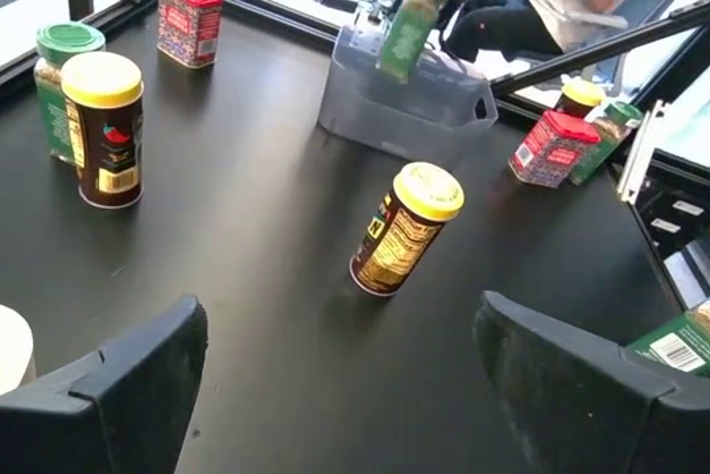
Could you tell me whether the yellow-lidded jar at (421, 203) would fit into a gap 3 cm wide?
[A] Yes
[B] No
Answer:
[B] No
Work out whether the yellow-lidded jar at (421, 203) or the red blocky spice container at (195, 46) is the more distant one.
[A] the red blocky spice container
[B] the yellow-lidded jar
Answer:
[A] the red blocky spice container
